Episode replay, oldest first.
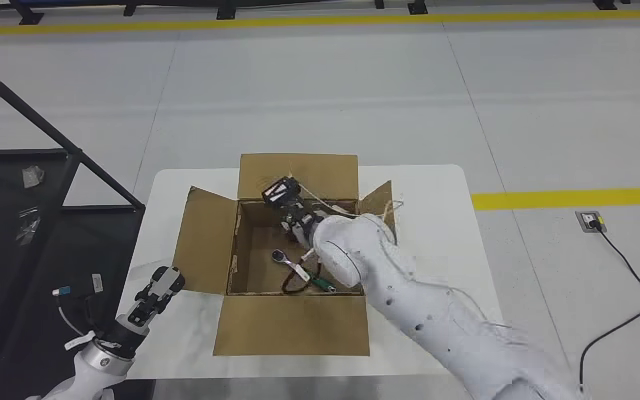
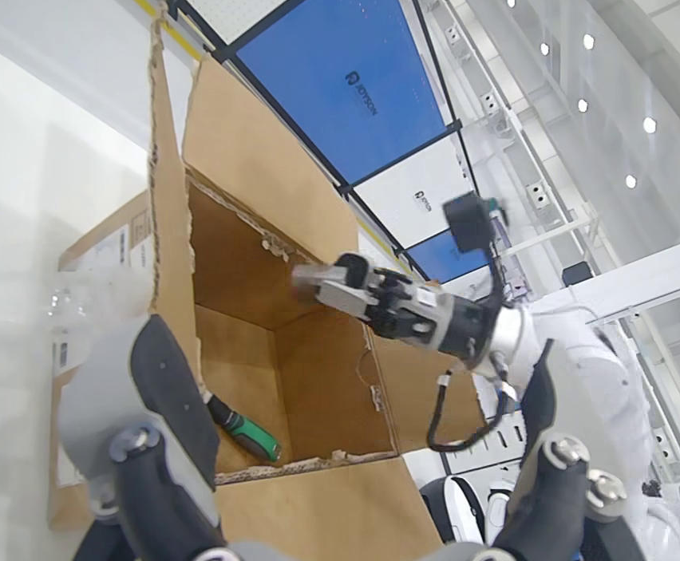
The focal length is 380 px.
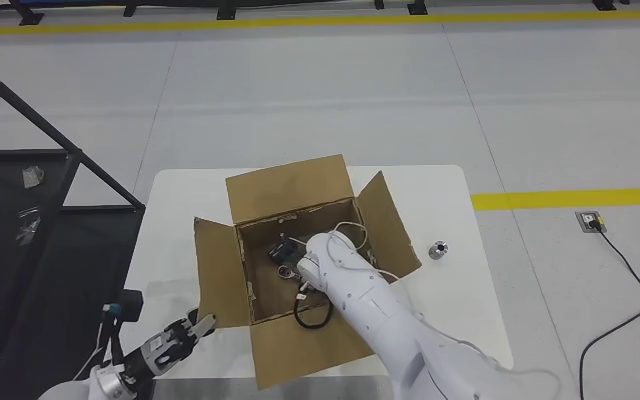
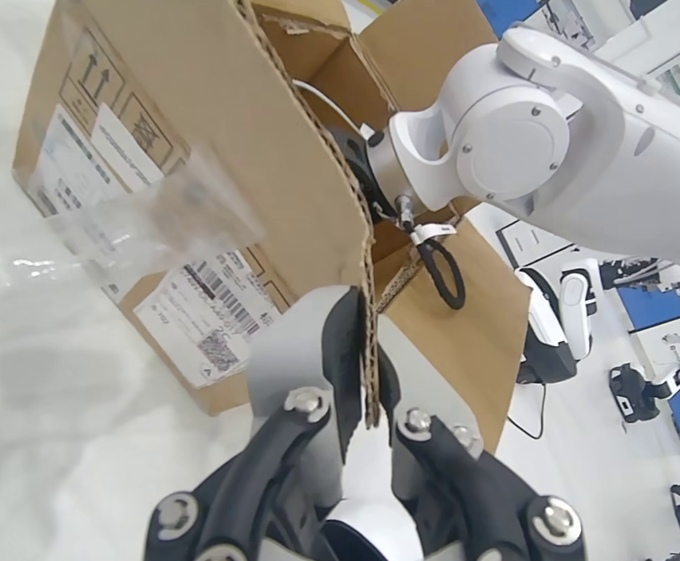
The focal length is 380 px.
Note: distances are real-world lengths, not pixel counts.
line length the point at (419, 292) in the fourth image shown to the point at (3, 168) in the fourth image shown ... 0.32 m.
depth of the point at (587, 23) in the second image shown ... 5.24 m.
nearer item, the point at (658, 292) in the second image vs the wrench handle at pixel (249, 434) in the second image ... The wrench handle at pixel (249, 434) in the second image.
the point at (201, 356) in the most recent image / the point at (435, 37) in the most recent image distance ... 0.37 m.
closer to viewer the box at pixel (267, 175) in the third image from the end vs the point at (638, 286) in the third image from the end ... The box at pixel (267, 175) in the third image from the end.
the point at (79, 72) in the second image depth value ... 1.37 m.
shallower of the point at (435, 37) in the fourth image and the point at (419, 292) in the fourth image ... The point at (419, 292) in the fourth image.
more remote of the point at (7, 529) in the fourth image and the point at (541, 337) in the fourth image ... The point at (541, 337) in the fourth image.
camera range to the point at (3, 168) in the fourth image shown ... 0.29 m.
